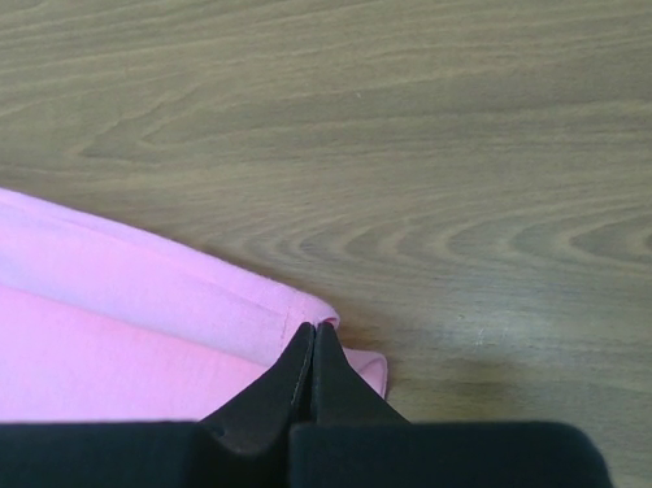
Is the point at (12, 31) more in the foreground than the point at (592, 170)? no
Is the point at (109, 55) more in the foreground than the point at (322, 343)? no
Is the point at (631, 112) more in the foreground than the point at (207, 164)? yes
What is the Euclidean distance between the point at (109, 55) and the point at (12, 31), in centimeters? Roughly 8.2 centimeters in a straight line.
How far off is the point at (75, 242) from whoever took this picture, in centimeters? Somewhere near 26.5 centimeters.
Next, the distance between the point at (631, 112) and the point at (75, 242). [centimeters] Close to 26.8 centimeters.
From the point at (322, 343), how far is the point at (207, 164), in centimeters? They're about 16.7 centimeters apart.
